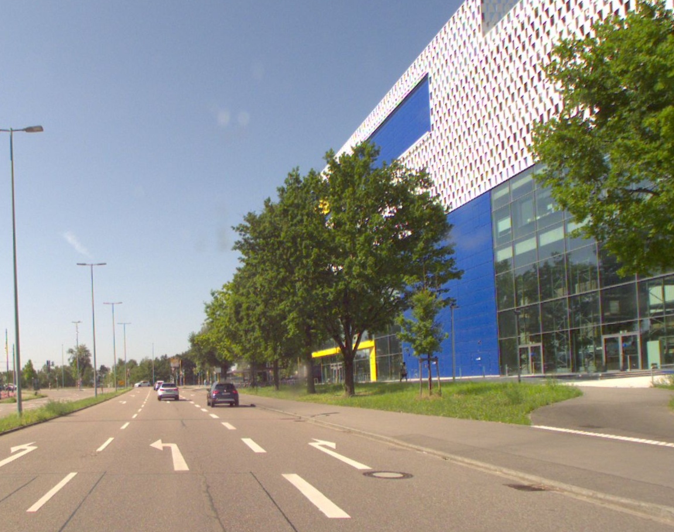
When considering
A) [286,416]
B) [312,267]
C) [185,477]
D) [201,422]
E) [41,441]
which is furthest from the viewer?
[312,267]

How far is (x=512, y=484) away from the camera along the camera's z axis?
8.54 meters

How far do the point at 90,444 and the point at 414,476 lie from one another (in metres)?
7.71

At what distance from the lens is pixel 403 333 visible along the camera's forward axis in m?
26.9

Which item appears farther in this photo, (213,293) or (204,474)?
(213,293)

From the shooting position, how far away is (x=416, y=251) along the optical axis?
33.0 meters

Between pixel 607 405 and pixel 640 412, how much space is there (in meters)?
1.91

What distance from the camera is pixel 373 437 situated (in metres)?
15.2

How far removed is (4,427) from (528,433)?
14.4 m

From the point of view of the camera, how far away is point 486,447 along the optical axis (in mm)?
11782

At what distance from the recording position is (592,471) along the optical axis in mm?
9040

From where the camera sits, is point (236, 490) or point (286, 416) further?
point (286, 416)

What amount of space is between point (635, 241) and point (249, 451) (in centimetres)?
1414

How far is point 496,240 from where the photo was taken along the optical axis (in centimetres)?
5215

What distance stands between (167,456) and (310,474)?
339 cm

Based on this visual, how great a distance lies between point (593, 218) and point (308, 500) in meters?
14.6

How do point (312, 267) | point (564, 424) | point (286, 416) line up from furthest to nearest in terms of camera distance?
point (312, 267) > point (286, 416) > point (564, 424)

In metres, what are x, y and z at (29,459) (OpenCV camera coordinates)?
(-5.90, 3.61, 9.60)

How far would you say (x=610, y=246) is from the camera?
21.5m

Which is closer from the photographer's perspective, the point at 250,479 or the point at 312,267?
the point at 250,479

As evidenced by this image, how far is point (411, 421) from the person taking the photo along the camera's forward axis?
17.9m

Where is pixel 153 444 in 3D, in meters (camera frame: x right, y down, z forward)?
(-4.24, 4.05, 12.38)

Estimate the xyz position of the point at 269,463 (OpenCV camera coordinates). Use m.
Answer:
(-1.19, 3.47, 9.91)
